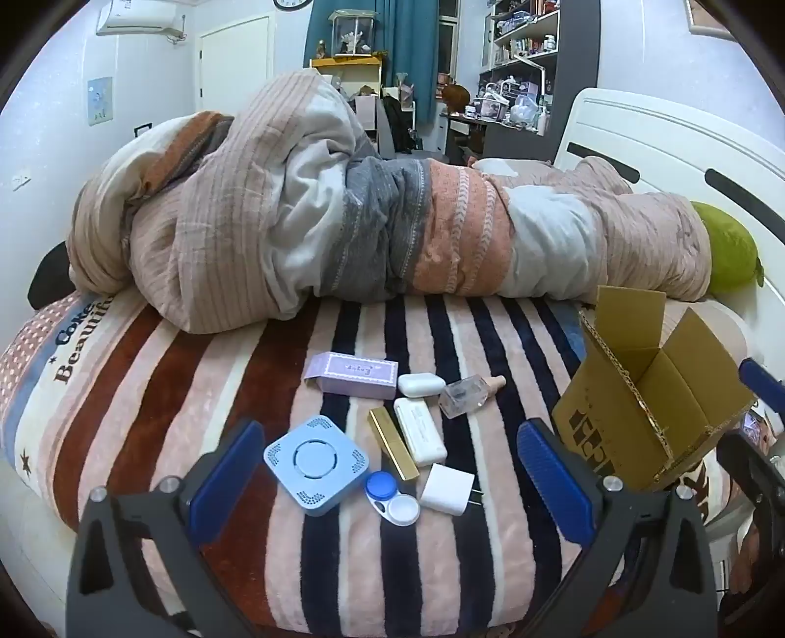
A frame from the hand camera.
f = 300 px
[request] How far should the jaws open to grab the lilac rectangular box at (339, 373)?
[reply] 46 mm
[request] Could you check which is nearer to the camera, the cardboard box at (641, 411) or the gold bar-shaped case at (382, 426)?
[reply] The cardboard box
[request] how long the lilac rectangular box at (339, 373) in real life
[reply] 108 mm
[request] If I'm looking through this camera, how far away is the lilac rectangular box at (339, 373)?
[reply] 339 mm
